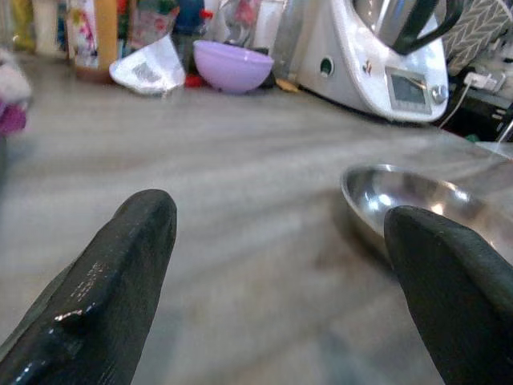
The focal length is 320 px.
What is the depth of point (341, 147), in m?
0.44
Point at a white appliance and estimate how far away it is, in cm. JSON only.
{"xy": [348, 67], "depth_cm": 58.5}
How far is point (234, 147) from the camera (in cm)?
35.6
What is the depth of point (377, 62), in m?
0.61
